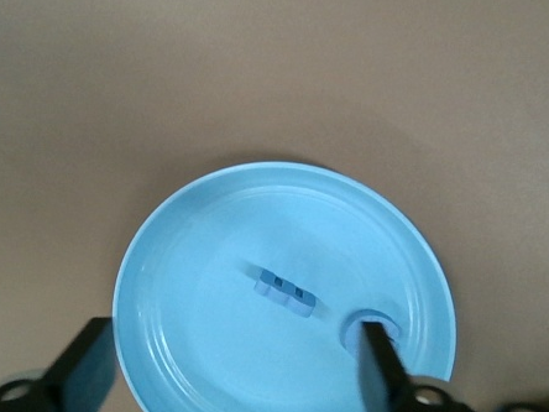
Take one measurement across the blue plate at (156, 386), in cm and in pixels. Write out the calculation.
True size ≈ 19.4 cm
Edge pixels: (113, 311), (454, 311)
Size in pixels = 454 - 113 = 341 px
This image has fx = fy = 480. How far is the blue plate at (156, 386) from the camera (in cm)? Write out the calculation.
Distance = focal length × true size / size in pixels = 480 × 19.4 / 341 = 27.3 cm
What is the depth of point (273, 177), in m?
0.272
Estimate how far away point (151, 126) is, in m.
0.295
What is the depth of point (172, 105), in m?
0.292
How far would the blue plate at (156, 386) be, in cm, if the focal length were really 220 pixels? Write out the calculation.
Distance = focal length × true size / size in pixels = 220 × 19.4 / 341 = 12.5 cm
